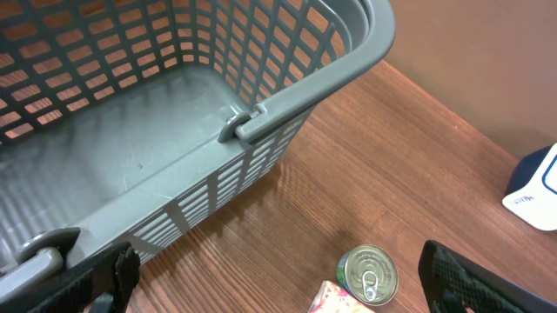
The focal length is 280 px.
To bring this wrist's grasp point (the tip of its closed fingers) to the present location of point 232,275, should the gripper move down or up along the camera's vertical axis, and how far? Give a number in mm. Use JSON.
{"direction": "down", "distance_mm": 122}

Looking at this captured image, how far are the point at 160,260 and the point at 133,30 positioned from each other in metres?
0.300

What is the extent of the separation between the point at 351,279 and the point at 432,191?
22.9 cm

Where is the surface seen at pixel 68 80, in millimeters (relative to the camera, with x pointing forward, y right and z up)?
(347, -261, 95)

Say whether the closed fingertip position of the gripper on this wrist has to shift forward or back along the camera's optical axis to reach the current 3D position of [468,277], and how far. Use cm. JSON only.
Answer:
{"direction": "back", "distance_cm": 2.5}

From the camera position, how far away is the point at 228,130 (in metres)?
0.141

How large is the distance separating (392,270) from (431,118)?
0.325m

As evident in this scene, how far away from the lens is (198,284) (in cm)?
35.9

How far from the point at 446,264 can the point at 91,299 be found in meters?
0.097

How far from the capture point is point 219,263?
0.374 metres

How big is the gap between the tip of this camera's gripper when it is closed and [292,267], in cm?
31.6

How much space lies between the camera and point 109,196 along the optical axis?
0.360 m

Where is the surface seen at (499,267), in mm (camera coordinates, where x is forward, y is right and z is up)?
(439, 348, -173)

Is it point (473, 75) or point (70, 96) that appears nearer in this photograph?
point (70, 96)

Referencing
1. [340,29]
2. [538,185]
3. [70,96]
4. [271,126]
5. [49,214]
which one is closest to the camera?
[271,126]

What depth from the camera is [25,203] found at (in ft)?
1.115

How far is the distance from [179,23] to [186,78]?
88 millimetres

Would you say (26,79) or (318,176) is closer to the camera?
(26,79)

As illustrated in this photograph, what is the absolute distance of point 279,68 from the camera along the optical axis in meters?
0.335

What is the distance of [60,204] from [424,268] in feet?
1.338

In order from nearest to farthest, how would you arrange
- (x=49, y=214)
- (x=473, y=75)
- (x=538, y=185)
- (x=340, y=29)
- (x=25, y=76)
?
(x=340, y=29) < (x=25, y=76) < (x=49, y=214) < (x=538, y=185) < (x=473, y=75)

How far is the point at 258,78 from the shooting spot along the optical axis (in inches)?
14.99

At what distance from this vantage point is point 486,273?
0.229 ft

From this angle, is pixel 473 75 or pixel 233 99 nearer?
pixel 233 99

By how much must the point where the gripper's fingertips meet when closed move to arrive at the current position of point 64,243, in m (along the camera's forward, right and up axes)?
(0.017, -0.085, -0.001)

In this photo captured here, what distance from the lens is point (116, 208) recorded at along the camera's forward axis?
12.4 centimetres

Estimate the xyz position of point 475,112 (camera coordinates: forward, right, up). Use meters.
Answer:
(0.556, 0.391, 0.089)
